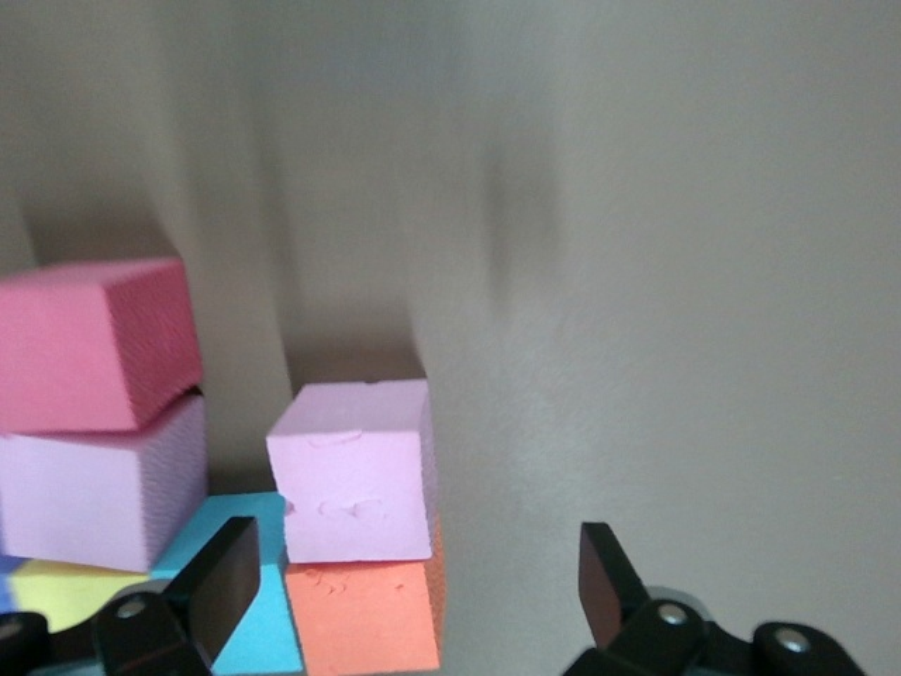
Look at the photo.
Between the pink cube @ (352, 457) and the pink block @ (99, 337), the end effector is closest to the pink cube.
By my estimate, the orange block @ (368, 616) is 23 cm from the camera.
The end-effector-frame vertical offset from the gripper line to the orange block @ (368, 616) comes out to 6 cm down.
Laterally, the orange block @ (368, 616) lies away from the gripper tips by 3 cm left.
